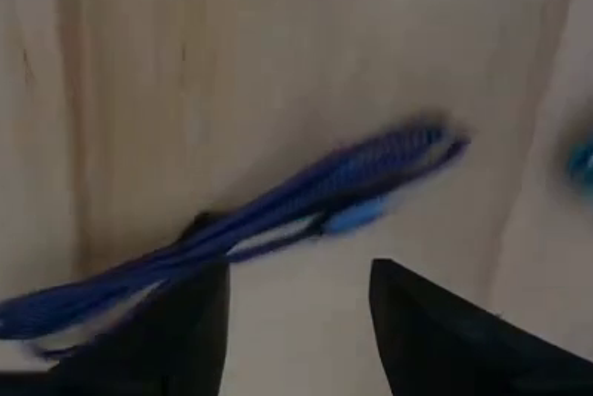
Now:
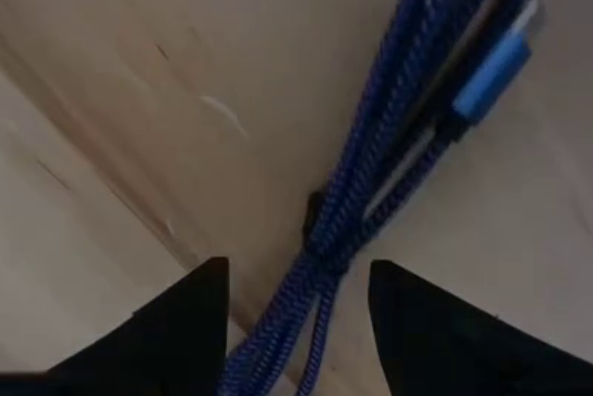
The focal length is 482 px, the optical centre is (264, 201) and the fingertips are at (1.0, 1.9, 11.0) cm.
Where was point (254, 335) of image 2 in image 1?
[86, 284]
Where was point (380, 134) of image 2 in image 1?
[286, 205]
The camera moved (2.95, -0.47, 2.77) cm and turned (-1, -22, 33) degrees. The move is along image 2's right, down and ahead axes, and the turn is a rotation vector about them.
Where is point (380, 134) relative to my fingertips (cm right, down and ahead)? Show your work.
In image 1: (286, 205)
Lens distortion: small
Corrected for the turn = (286, 205) rotated by (1, 22, -33) degrees = (469, 127)
Shift in x = 469 - 380 = 89 px
Pixels from centre = 469 - 264 = 205 px
Depth = (focal length * move right - pixels from centre * move ahead) / shift = (482 * 2.95 - 205 * 2.77) / 89 = (1421.9 - 567.85) / 89 = 854.05 / 89 = 9.6 cm
Right of the camera = (x - centre x) * depth / focal length = (380 - 264) * 9.6 / 482 = 2.3 cm
Down from the camera = (y - centre y) * depth / focal length = (134 - 201) * 9.6 / 482 = -1.3 cm
Offset = (right, down, depth) - fingertips = (2.3, -1.3, 9.6) - (1.0, 1.9, 11.0) = (1.3, -3.2, -1.4) cm
Would the fingertips close on that exact spot? no
